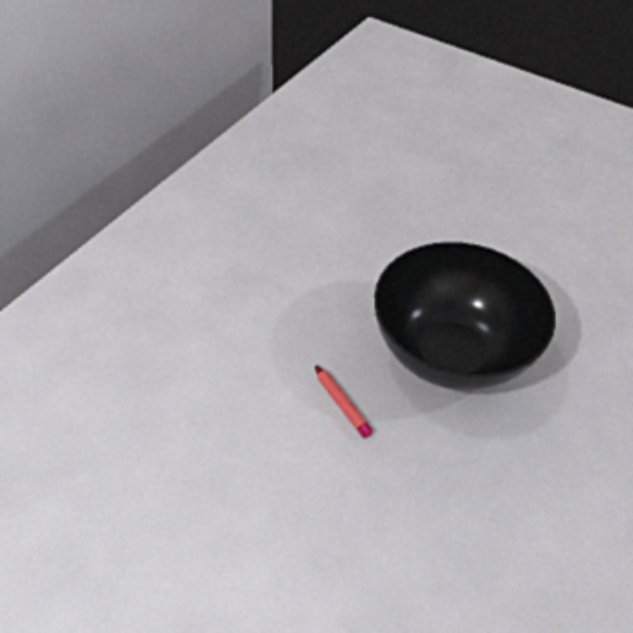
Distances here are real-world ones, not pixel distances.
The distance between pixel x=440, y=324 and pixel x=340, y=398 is 14 centimeters.
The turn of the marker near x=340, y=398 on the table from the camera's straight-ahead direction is 34°.
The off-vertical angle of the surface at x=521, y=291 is 20°.
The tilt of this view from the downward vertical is 41°.
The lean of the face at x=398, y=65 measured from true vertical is 90°.
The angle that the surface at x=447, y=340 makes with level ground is 0°.
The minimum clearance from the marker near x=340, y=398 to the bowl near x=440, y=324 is 5 centimeters.
